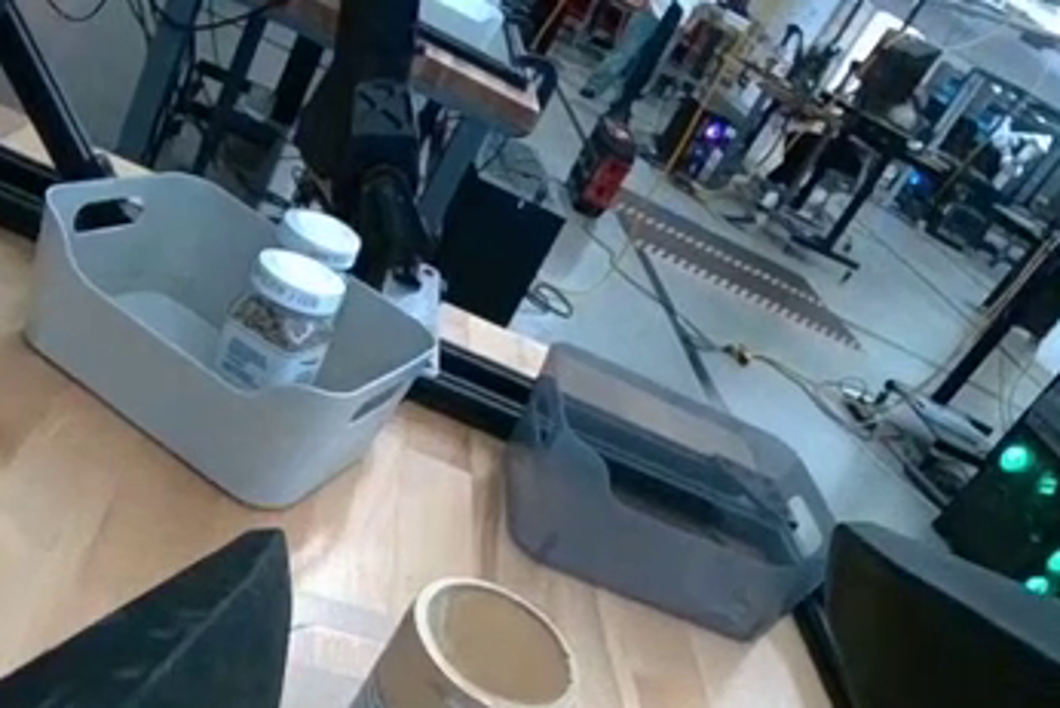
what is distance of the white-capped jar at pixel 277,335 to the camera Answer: 47.7 cm, roughly.
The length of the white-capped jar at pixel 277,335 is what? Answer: Probably 6.8 cm.
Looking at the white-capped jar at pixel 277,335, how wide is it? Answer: It's about 4.7 cm across.
